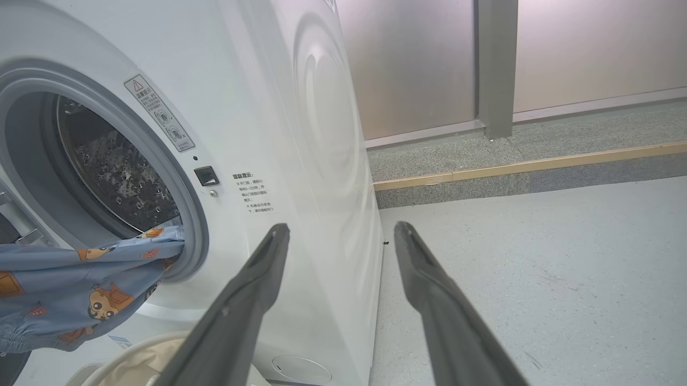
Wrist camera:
A string stretched from the point at (277, 139) to the point at (319, 247) would measure 14.8 cm.
Looking through the camera, the point at (467, 363) is about 6.1 cm away.
Between the point at (311, 338) and the point at (277, 139), the one more in the foreground is the point at (277, 139).
In camera coordinates, the point at (287, 89) has a depth of 29.3 cm.
Measured in 3D, the distance from the point at (467, 363) to the point at (625, 283) is 79.5 cm.
The distance between the camera and the point at (159, 250) comes out to 37.2 cm.
The point at (319, 247) has a depth from the camera of 33.7 cm.
Looking through the camera, the point at (625, 283) is about 55.4 cm away.
